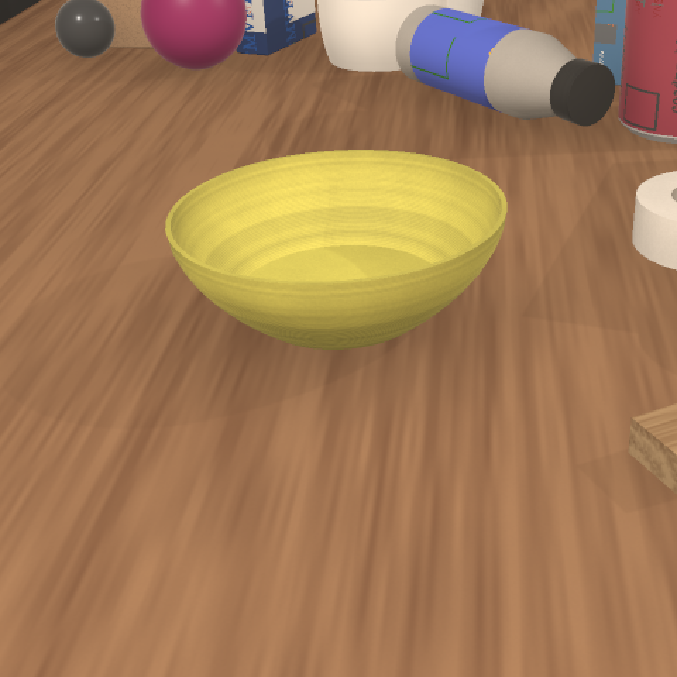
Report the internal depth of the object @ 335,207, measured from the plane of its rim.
Approximately 3.1cm

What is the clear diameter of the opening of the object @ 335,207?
Approximately 11.2cm

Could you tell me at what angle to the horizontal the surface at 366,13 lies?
Approximately 89 degrees

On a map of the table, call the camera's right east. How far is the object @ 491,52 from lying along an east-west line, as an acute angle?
Approximately 59 degrees

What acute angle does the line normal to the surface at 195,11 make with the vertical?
Approximately 75 degrees

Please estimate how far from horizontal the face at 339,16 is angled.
Approximately 88 degrees

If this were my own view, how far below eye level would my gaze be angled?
Approximately 30 degrees

